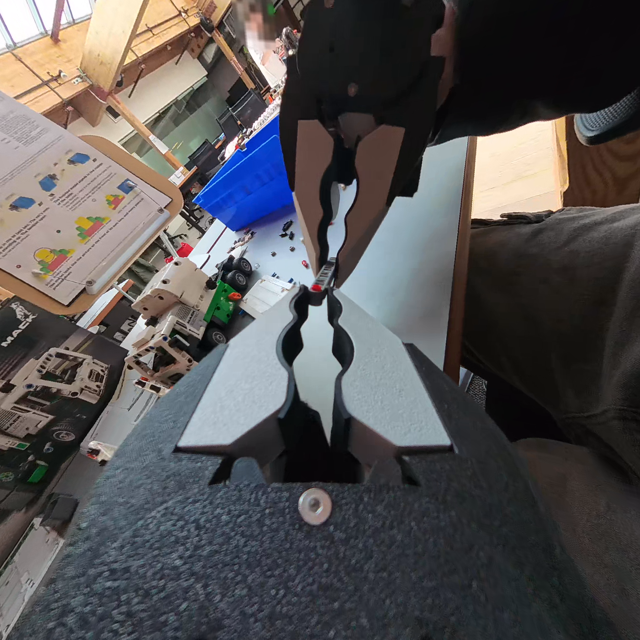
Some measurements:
Distance of the surface at column 577, row 463 from the lens, in mm? 217 mm
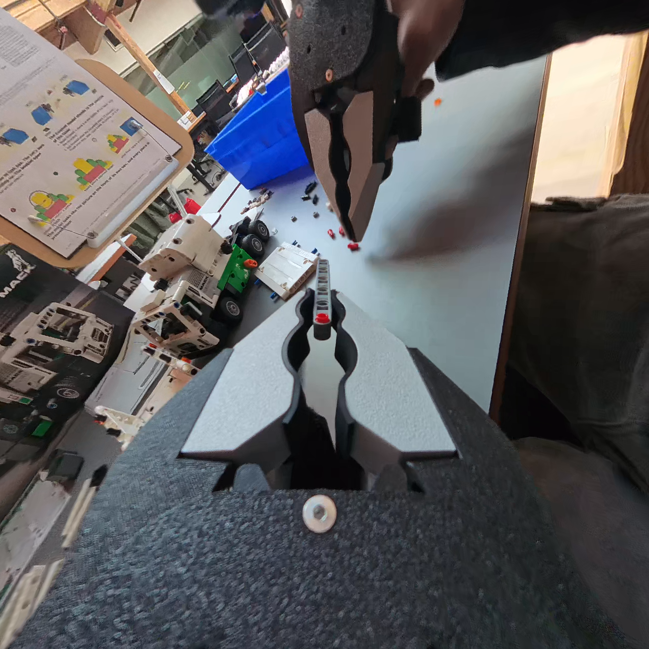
Distance of the surface at column 248, row 462 from the lens, in mm? 63 mm
